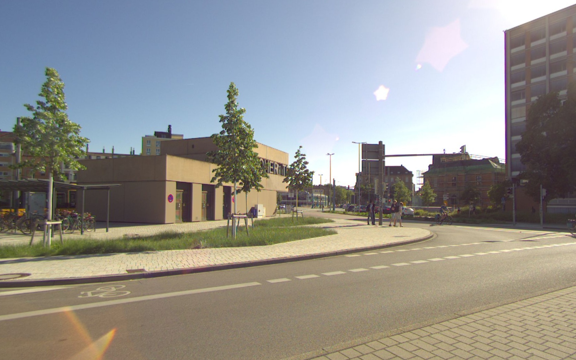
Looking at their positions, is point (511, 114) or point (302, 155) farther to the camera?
point (511, 114)

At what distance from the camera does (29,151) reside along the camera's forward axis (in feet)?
36.7

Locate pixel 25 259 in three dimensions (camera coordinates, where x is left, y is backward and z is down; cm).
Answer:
(684, -858, 198)

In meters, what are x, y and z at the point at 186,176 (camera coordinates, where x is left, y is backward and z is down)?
(7.54, -25.06, -0.24)

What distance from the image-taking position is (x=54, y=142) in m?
11.1

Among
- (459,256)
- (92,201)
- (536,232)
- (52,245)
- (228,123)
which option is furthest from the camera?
(92,201)

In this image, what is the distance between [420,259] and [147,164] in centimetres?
1973

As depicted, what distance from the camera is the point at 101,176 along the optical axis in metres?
25.1

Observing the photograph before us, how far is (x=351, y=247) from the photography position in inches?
425

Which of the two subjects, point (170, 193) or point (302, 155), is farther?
point (302, 155)

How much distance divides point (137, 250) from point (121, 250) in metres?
0.61

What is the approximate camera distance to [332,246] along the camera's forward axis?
10856 mm

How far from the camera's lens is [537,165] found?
42910 mm

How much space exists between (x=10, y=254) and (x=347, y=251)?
9875 millimetres

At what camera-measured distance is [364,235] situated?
14.4 m

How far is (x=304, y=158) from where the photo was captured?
88.2 ft

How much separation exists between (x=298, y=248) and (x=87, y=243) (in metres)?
6.89

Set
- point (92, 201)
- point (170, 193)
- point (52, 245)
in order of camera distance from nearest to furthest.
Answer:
point (52, 245), point (170, 193), point (92, 201)

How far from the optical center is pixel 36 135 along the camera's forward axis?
11011 millimetres

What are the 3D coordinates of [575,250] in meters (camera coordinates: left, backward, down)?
(-8.56, -10.51, 2.01)

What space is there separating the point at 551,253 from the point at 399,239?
179 inches

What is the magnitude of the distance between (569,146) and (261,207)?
3779 centimetres
